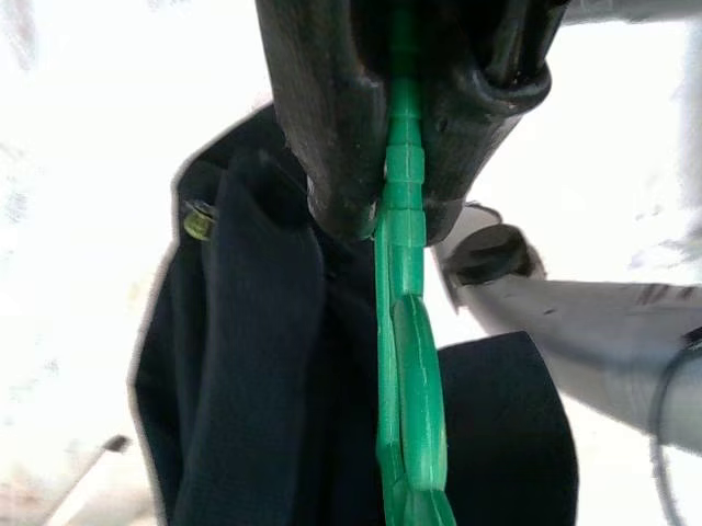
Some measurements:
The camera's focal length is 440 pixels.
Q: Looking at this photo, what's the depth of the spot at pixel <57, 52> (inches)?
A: 24.4
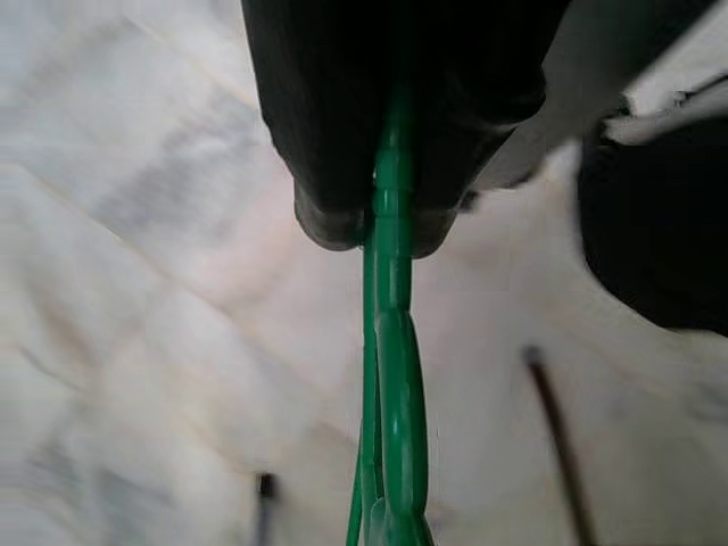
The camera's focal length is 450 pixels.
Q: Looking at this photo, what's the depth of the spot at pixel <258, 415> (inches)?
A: 24.1
